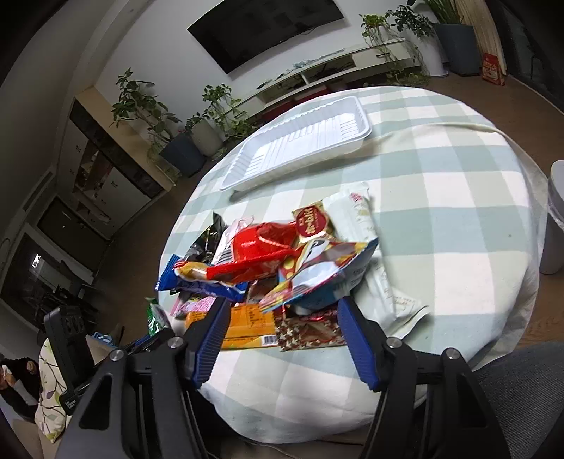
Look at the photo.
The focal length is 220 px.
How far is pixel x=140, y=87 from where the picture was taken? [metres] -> 1.751 metres.
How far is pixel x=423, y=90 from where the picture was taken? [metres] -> 0.291 metres.
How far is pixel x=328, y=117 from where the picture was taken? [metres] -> 0.383 metres.
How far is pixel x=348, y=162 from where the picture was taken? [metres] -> 0.274 metres.
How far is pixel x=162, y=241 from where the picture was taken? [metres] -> 1.942 metres.
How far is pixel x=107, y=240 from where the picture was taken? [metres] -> 3.924 metres.
